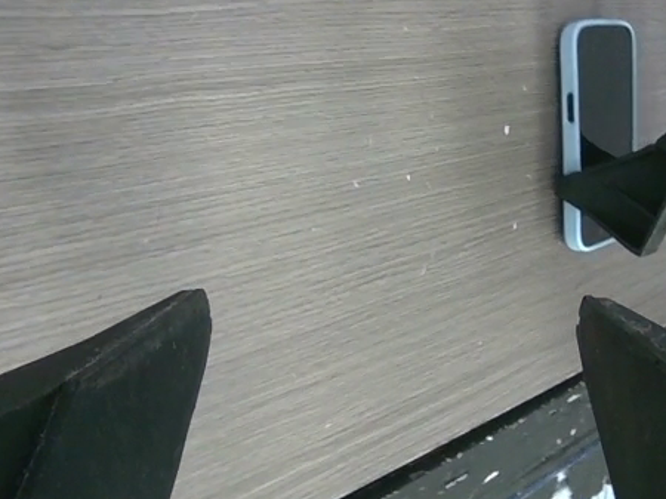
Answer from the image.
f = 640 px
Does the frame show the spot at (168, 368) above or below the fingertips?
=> below
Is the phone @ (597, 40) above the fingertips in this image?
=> yes
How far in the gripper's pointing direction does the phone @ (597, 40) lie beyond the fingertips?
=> 28.4 centimetres
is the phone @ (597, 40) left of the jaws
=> no
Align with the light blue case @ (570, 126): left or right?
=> right
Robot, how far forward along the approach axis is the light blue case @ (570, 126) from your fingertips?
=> 23.8 centimetres
